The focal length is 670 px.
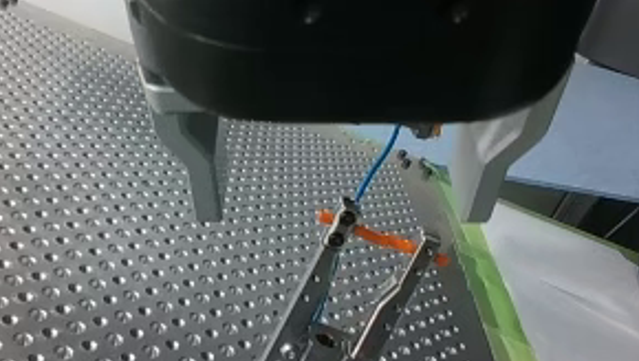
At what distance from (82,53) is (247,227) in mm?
319

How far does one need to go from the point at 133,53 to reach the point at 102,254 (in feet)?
1.379

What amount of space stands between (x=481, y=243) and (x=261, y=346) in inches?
14.32

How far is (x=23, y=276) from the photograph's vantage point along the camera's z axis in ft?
1.168

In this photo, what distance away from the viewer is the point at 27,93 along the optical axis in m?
0.558

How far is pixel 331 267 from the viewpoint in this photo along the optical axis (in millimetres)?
186

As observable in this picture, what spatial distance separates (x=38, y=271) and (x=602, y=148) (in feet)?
2.790

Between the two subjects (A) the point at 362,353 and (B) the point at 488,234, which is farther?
(B) the point at 488,234

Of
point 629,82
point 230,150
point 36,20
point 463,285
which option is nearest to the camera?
point 463,285

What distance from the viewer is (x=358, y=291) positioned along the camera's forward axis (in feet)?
1.624

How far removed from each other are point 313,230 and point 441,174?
1.064 feet

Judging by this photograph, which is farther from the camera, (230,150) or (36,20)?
(36,20)

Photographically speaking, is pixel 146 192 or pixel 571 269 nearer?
pixel 146 192

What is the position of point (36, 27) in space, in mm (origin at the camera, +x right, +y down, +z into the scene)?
(-304, -165, 708)

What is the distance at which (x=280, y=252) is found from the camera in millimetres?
501

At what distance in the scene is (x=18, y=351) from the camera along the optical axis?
310 mm

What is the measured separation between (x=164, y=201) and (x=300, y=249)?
110mm

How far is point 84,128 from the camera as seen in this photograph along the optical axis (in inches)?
21.46

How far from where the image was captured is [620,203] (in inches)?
50.49

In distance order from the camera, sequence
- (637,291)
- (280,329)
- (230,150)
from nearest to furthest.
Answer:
(280,329), (230,150), (637,291)

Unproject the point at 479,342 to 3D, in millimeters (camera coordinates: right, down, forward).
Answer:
(118, 120, 503)

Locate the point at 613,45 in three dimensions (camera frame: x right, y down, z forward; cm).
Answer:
(55.0, -25.4, 128.1)

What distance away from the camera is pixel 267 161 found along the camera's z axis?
0.642 m
